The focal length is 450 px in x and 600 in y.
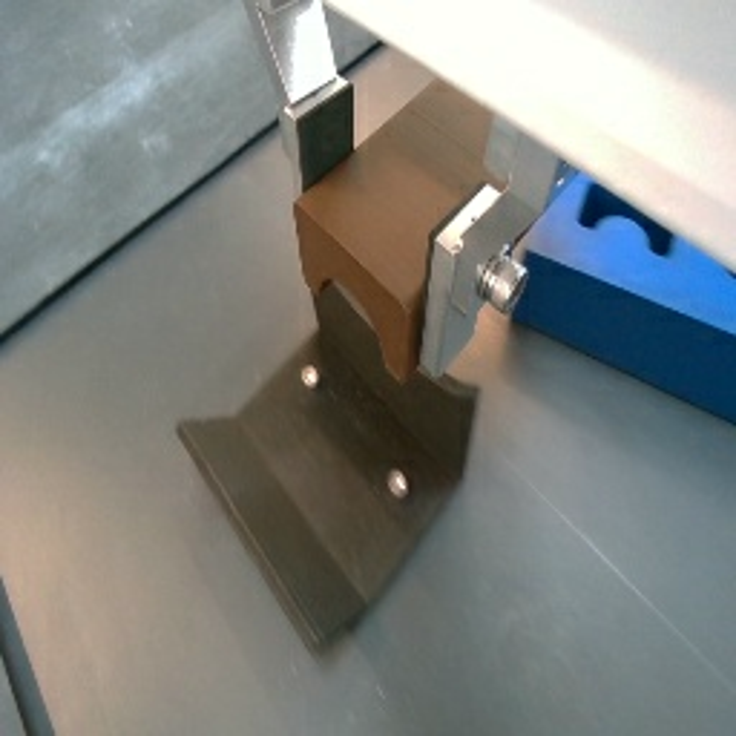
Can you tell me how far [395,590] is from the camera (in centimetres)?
23.4

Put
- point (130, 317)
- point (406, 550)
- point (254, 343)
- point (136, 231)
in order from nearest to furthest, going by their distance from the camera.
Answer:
point (406, 550)
point (254, 343)
point (130, 317)
point (136, 231)

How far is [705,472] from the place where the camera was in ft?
0.800

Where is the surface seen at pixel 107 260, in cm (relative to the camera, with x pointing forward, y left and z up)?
(35.9, 20.3, 6.5)

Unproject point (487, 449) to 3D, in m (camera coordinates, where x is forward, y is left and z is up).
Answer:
(0.262, -0.075, -0.036)

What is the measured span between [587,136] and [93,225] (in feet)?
1.233

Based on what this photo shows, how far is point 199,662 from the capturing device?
0.749 feet

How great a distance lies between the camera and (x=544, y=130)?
0.073 meters

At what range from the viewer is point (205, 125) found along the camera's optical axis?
0.381 metres

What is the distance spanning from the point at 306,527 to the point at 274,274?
0.152 meters

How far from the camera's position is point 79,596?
248 millimetres

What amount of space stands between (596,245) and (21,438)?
1.221 ft

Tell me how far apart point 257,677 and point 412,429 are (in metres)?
0.127

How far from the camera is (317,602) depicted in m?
0.209

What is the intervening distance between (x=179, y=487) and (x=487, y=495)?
7.14 inches

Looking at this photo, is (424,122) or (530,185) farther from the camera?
(424,122)

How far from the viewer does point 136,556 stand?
0.837ft

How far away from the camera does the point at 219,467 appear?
23.7 centimetres

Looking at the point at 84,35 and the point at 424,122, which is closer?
the point at 424,122

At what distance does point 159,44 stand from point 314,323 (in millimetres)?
228

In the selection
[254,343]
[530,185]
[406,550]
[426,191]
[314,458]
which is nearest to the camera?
[530,185]

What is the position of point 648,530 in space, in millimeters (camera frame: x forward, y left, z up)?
(234, -152, -64)

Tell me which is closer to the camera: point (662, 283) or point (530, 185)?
point (530, 185)
